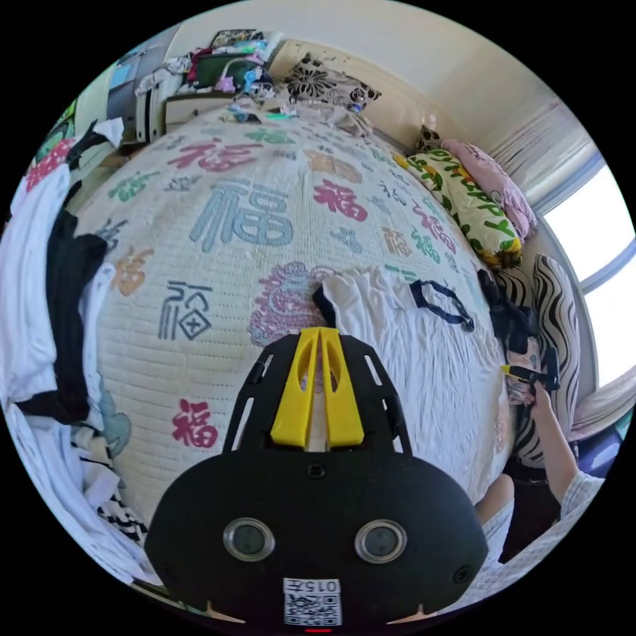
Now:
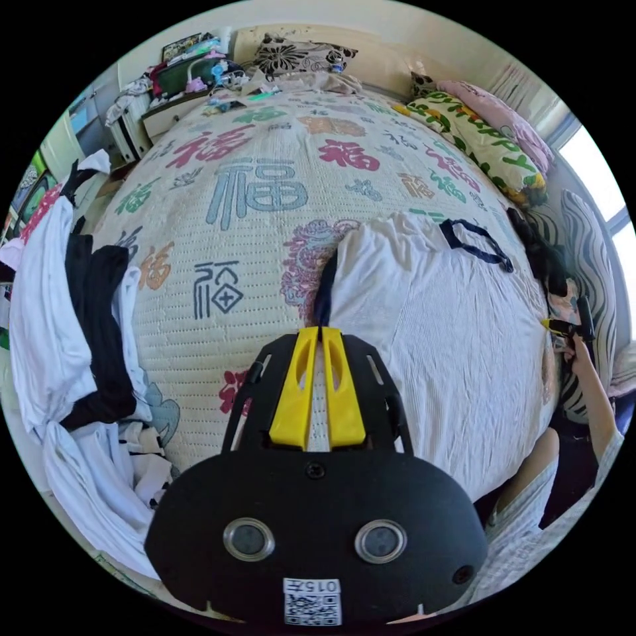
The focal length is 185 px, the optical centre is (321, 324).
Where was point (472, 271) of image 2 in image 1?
[434, 330]
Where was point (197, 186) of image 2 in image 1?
[191, 196]
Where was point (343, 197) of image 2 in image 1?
[326, 243]
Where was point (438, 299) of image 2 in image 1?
[397, 355]
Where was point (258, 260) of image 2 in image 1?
[232, 292]
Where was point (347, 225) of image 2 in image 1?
[324, 273]
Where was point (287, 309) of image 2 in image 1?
[251, 348]
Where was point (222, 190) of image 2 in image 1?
[213, 208]
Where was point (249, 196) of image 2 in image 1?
[237, 222]
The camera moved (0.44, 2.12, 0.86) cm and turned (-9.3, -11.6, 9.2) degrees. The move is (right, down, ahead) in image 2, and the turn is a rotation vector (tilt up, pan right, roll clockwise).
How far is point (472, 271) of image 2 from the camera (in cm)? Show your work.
In image 1: (434, 330)
Lens distortion: too large to triangulate
Estimated depth ≈ 30.0 cm
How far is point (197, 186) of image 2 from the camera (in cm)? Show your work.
In image 1: (191, 196)
Lens distortion: too large to triangulate
Estimated depth ≈ 24.8 cm
